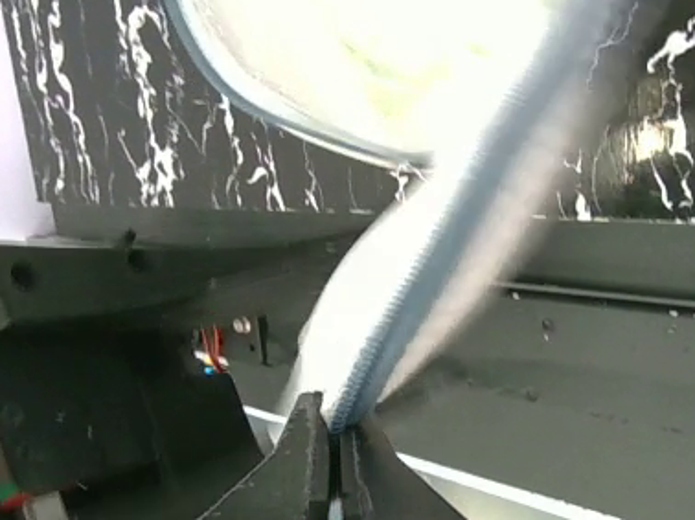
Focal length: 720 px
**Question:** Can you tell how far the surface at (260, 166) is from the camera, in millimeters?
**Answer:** 526 mm

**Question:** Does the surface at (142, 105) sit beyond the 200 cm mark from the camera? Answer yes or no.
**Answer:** No

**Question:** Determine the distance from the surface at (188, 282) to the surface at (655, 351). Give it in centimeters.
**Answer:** 24.9 cm

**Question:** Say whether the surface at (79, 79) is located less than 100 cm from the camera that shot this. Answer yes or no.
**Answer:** Yes

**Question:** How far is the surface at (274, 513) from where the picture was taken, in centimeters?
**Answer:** 8.5 cm

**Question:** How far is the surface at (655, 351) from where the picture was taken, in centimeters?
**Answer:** 35.0 cm

